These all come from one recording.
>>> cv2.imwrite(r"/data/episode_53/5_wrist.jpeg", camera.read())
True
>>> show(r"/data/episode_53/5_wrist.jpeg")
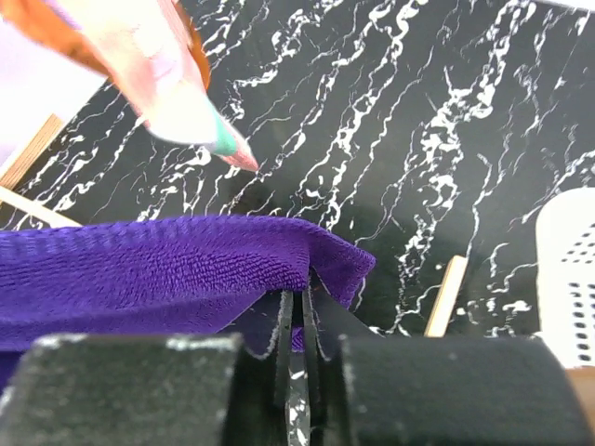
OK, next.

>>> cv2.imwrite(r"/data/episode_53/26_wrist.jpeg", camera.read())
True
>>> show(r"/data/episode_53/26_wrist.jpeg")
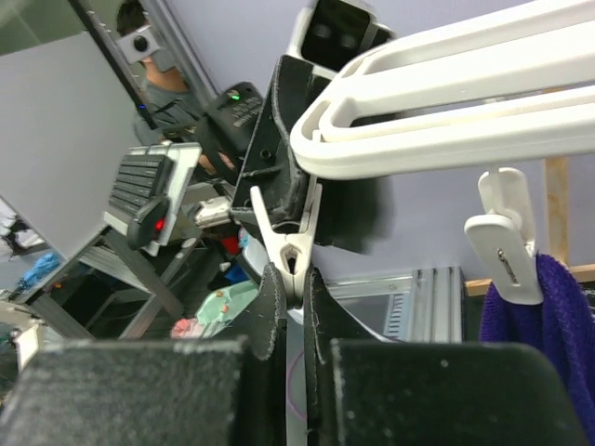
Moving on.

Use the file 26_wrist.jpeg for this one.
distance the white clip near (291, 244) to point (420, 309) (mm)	570
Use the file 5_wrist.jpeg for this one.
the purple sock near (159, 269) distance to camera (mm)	139
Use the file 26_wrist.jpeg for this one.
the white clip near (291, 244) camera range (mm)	143
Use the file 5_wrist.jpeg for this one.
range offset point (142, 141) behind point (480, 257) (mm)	135
